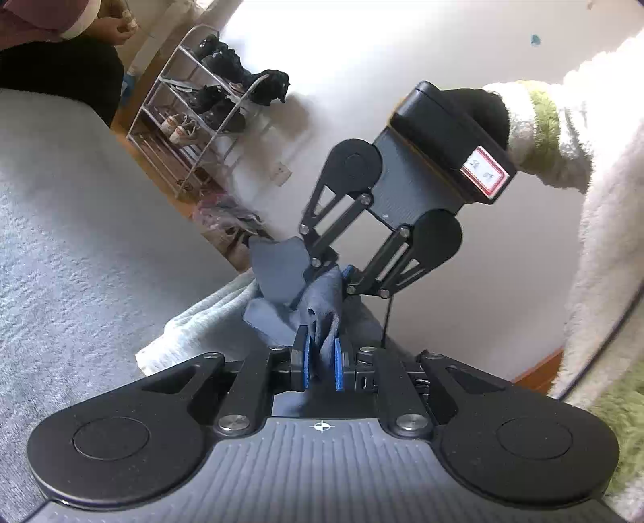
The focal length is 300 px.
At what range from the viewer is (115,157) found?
33.4cm

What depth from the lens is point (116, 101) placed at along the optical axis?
0.444 m

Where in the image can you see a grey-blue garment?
[305,297]

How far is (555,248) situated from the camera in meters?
1.057

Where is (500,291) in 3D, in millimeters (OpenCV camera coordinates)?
(810, 137, 1209)

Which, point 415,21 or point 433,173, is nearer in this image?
point 433,173

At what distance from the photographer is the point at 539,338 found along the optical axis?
4.093 feet

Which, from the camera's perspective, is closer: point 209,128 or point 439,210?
point 439,210

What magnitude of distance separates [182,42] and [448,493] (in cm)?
138.4

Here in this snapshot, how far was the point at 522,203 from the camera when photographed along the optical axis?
1033 millimetres

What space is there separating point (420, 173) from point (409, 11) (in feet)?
3.714

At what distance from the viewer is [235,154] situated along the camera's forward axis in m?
1.243

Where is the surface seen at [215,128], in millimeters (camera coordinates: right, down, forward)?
(-402, -495, 977)

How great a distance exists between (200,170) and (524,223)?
1.474 meters

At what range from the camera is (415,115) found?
0.149 meters

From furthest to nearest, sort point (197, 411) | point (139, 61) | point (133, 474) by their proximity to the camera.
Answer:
point (139, 61)
point (197, 411)
point (133, 474)

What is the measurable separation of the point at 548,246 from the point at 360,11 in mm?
1277

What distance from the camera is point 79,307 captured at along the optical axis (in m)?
0.183
